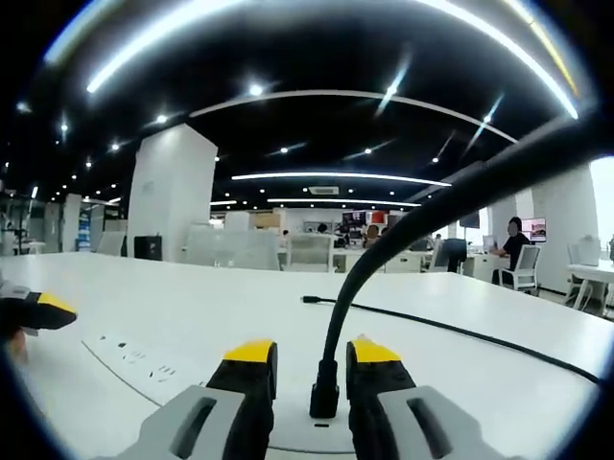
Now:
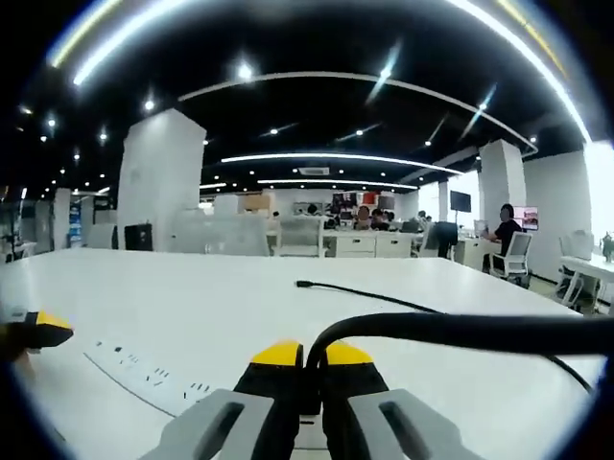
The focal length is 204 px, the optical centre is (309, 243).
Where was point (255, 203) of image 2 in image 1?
[266, 221]
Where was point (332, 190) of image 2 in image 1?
[342, 209]
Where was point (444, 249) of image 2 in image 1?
[454, 266]
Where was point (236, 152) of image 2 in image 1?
[247, 170]
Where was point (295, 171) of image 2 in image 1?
[305, 190]
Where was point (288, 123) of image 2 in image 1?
[298, 141]
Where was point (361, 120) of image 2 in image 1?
[369, 138]
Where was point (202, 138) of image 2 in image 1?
[214, 154]
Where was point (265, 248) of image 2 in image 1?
[275, 264]
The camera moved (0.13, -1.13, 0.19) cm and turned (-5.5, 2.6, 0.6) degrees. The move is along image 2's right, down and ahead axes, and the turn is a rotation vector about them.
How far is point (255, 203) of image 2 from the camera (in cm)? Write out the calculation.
In image 1: (266, 221)
Lens distortion: small
Without the rotation = (266, 221) rotated by (5.5, -2.6, -0.6) degrees = (255, 201)
Shift in y = 201 - 203 = -2 px, too small to triangulate
Depth ≈ 269.1 cm
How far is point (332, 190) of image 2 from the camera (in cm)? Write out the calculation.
In image 1: (342, 209)
Lens distortion: small
Without the rotation = (342, 209) rotated by (5.5, -2.6, -0.6) degrees = (333, 188)
Shift in y = 188 - 190 = -2 px, too small to triangulate
Depth ≈ 536.6 cm
